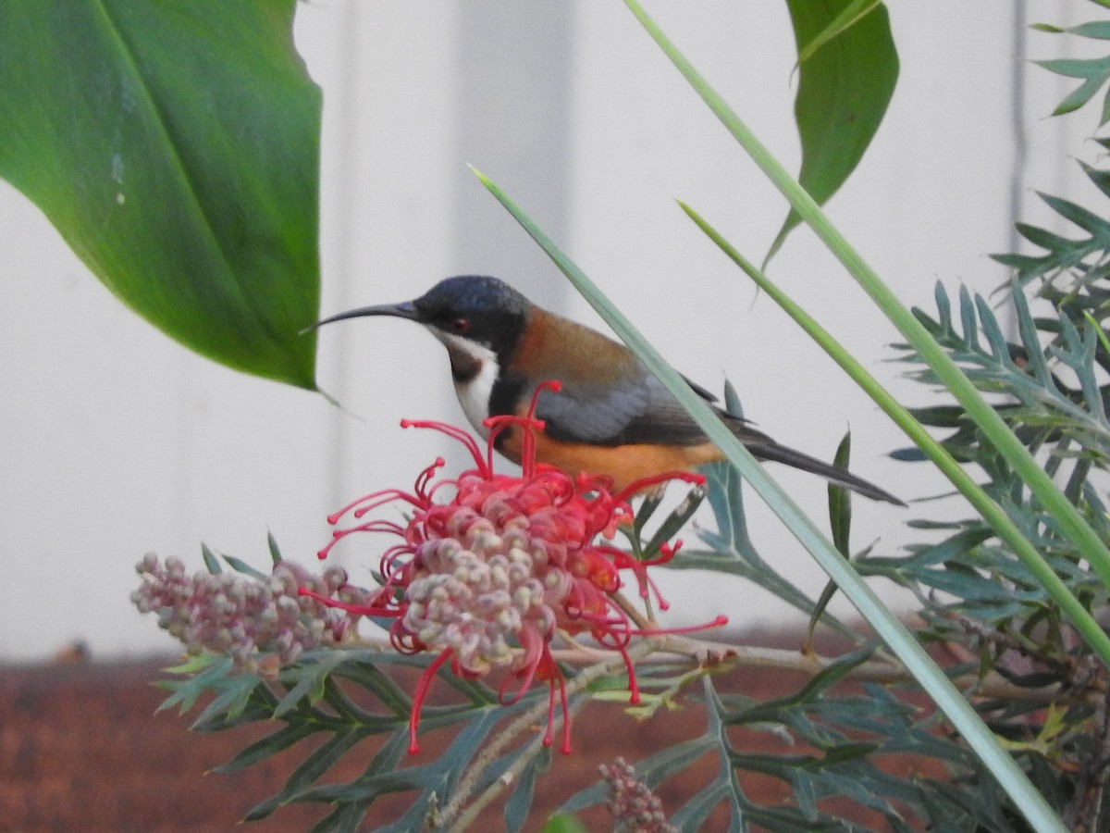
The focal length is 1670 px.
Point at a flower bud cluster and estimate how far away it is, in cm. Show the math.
Location: (246, 610)
Edges: (131, 599), (355, 618)
Apparent span = √((355 - 131)² + (618 - 599)²) = 225 px
Real span ≈ 4.9 cm
Depth = focal length · real span / apparent span = 1670 · 4.9 / 225 = 36.4 cm
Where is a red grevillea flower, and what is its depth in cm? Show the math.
Location: (501, 565)
Edges: (305, 589), (721, 622)
Apparent span = √((721 - 305)² + (622 - 589)²) = 417 px
Real span ≈ 9.1 cm
Depth = focal length · real span / apparent span = 1670 · 9.1 / 417 = 36.4 cm
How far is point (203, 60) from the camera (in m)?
0.401
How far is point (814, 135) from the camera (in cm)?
44.3
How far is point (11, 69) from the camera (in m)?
0.398
